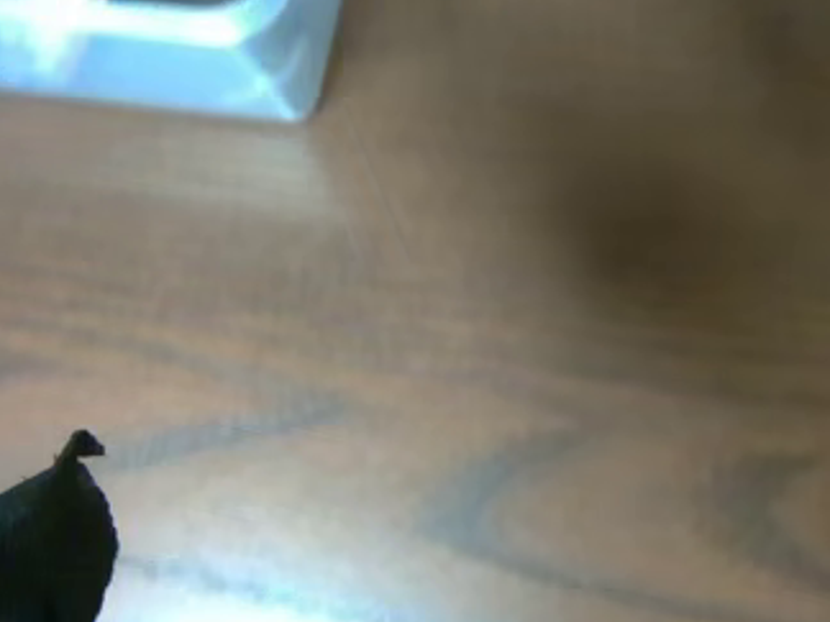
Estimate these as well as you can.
(1) Lateral offset direction of the container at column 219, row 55 relative to the TCP: left or right? Format: JSON
Solution: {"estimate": "left"}
(2) In the camera on the hand, the container is how much up or down from the gripper center line, in m? Format: JSON Use signs: + is up.
Solution: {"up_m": 0.020}
(3) What advance is still needed to bring the fingertips level with the container, in m? Format: JSON
Solution: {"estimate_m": 0.151}
